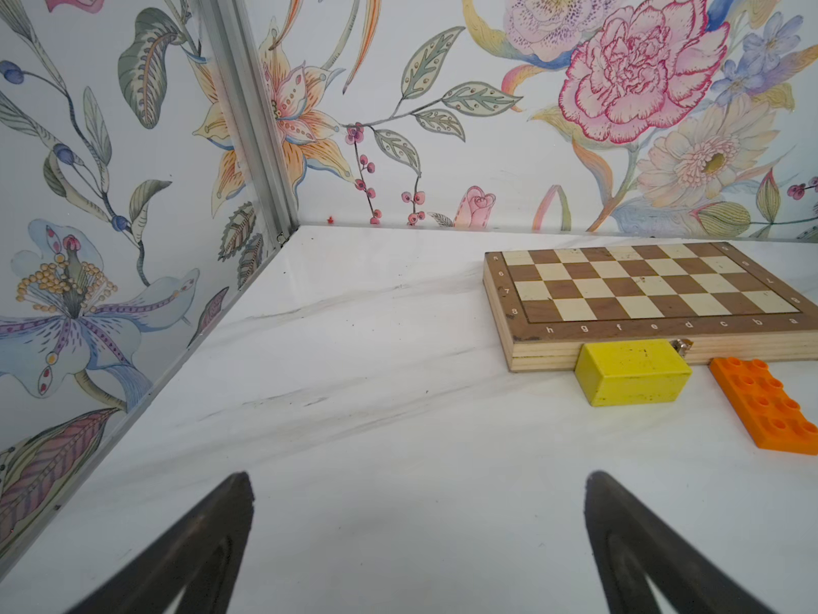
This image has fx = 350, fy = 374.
<question>Would the yellow block seen at <626, 372> survive a crop that discards everything to the right of the gripper?</question>
<answer>No</answer>
<question>Right or left: which direction should I push the chessboard seen at <568, 299> to close its gap with the photo's centre line?</question>
<answer>Left</answer>
<question>Which half of the picture would contain the yellow block seen at <626, 372>, right or left, after a flip that keeps the top and bottom edges where they are?</question>
<answer>Left</answer>
<question>Would cropping away the left half of the photo leave the part of the chessboard seen at <568, 299> in it?</question>
<answer>Yes</answer>
<question>To slide the orange studded block seen at <779, 429> toward the centre of the photo, which side of it should I push, left or right?</question>
<answer>Right</answer>
